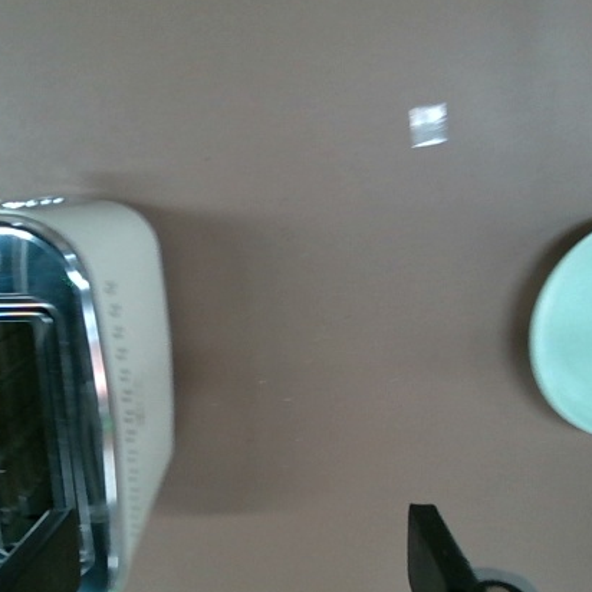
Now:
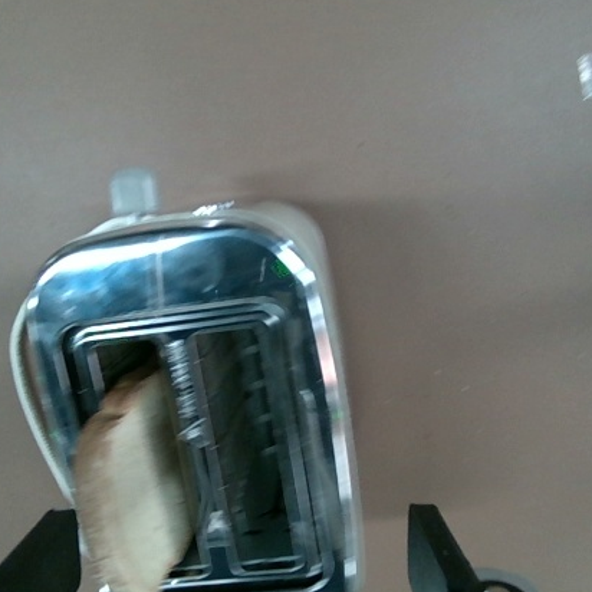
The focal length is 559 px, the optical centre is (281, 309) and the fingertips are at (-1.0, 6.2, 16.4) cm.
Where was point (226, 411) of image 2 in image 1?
[14, 399]
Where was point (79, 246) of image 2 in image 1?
out of view
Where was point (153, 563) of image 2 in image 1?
out of view
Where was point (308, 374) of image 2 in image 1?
[79, 374]
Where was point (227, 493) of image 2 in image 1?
[3, 477]
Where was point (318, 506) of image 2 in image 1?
[85, 498]
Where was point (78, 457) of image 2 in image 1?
out of view
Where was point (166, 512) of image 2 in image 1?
out of view
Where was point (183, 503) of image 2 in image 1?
out of view
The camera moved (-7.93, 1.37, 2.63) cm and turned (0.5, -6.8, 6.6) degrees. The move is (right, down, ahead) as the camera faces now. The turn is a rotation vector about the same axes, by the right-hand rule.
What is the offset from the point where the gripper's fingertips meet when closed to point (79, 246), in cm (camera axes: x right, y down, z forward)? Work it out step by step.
In image 1: out of view, so can't triangulate
Depth by eye ≈ 26.9 cm
Right of the camera = (x - centre x) · depth / focal length = (79 - 281) · 26.9 / 559 = -9.7 cm
Down from the camera = (y - centre y) · depth / focal length = (246 - 309) · 26.9 / 559 = -3.0 cm
Offset = (right, down, depth) - fingertips = (-9.7, -3.0, 26.9) - (-1.0, 6.2, 16.4) = (-8.7, -9.2, 10.5) cm
Between the fingers? no
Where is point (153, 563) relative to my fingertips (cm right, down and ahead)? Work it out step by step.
In image 1: out of view, so can't triangulate
Depth by eye ≈ 28.0 cm
Right of the camera ≈ -6.5 cm
Down from the camera ≈ 12.9 cm
Offset = (right, down, depth) - fingertips = (-6.5, 12.9, 28.0) - (-1.0, 6.2, 16.4) = (-5.5, 6.7, 11.6) cm
Between the fingers? no
